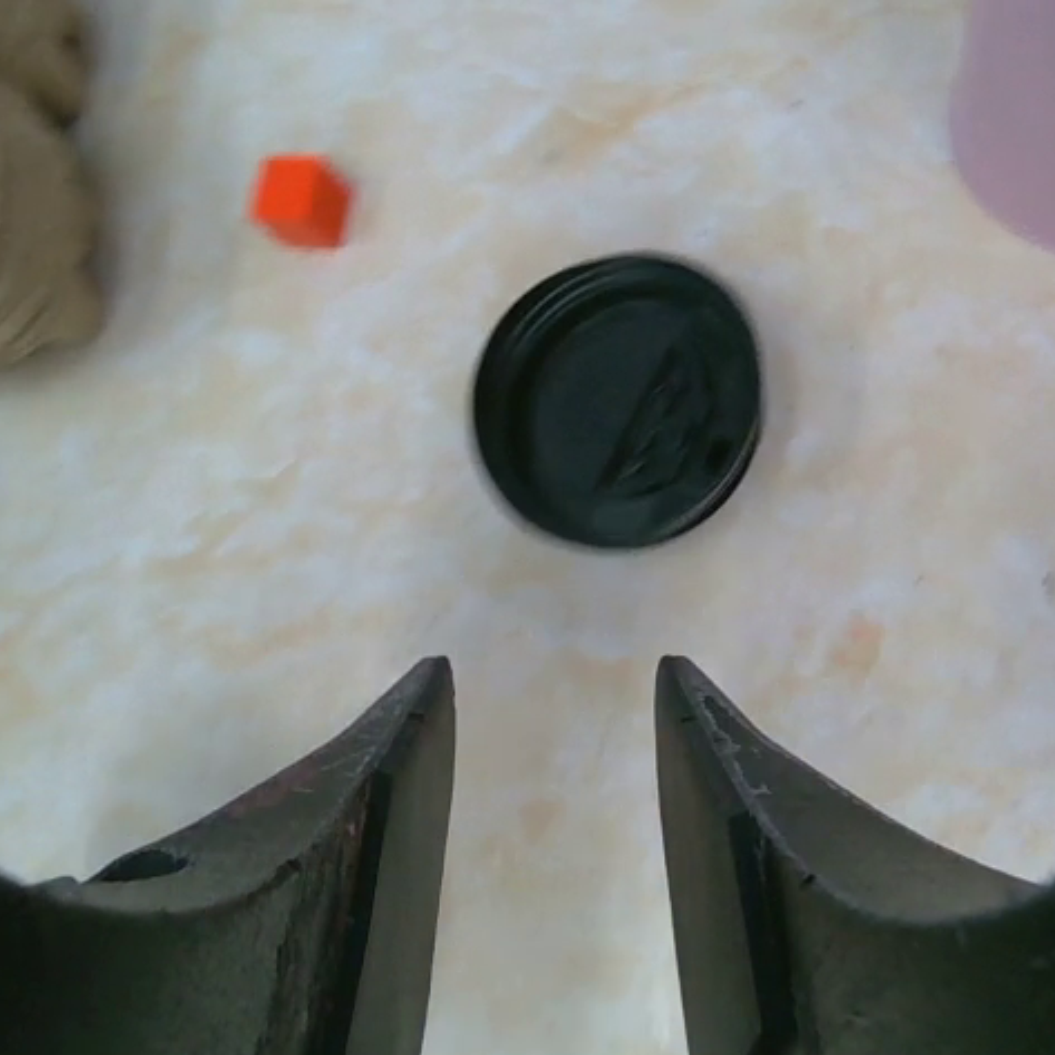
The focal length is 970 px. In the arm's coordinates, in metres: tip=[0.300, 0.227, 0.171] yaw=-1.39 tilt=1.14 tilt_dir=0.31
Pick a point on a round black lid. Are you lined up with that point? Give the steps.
Round black lid: at (616, 380)
Where the gripper would land if lowered vertically: (705, 730)
Offset right in the image ≈ -0.020 m
Offset up in the image ≈ 0.107 m
Image right, in the arm's axes = (cos(yaw), sin(yaw)) = (cos(-1.39), sin(-1.39)) = (0.180, -0.984)
Image up, in the arm's axes = (-sin(yaw), cos(yaw)) = (0.984, 0.180)
Move = offset right × image right + offset up × image up = -0.020 × (0.180, -0.984) + 0.107 × (0.984, 0.180) = (0.102, 0.039) m
New position = tip + move = (0.300, 0.227) + (0.102, 0.039) = (0.402, 0.266) m
Length of the move = √(0.102² + 0.039²) = 0.109 m
Lined up (within 0.02 m)? 0.109 ≥ 0.02, so no
